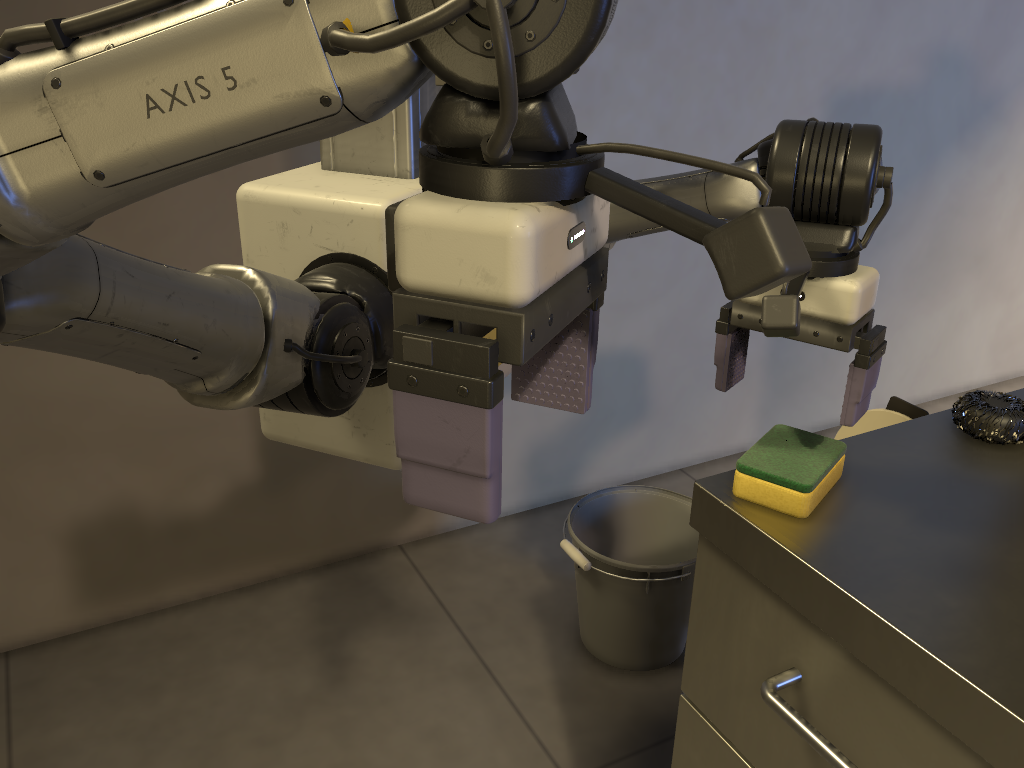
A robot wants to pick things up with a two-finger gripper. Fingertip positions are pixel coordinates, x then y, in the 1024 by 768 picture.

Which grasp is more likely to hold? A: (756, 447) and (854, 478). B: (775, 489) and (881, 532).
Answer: A

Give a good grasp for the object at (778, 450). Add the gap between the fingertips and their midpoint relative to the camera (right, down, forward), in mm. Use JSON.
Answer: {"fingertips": [[733, 467], [835, 503]], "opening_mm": 90, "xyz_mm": [227, 85, 758]}

